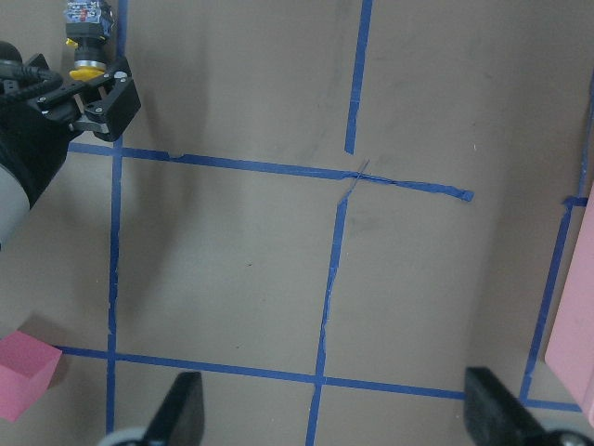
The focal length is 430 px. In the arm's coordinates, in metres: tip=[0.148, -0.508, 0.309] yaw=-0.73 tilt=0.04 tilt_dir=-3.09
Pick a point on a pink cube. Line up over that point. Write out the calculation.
Pink cube: pixel (28, 360)
Going straight down, the gripper lands at: (319, 240)
Gap right in the picture ≈ -0.318 m
Gap up in the picture ≈ -0.121 m
Picture right, in the arm's axes = (cos(yaw), sin(yaw)) = (cos(-0.73), sin(-0.73)) = (0.745, -0.667)
Picture up, in the arm's axes = (-sin(yaw), cos(yaw)) = (0.667, 0.745)
Move = gap right × picture right + gap up × picture up = -0.318 × (0.745, -0.667) + (-0.121) × (0.667, 0.745) = (-0.318, 0.122) m
New position = tip + move = (0.148, -0.508) + (-0.318, 0.122) = (-0.170, -0.386) m
Distance to move = √((-0.318)² + 0.122²) = 0.341 m
Lined up already (within 0.02 m)? 0.341 ≥ 0.02, so no
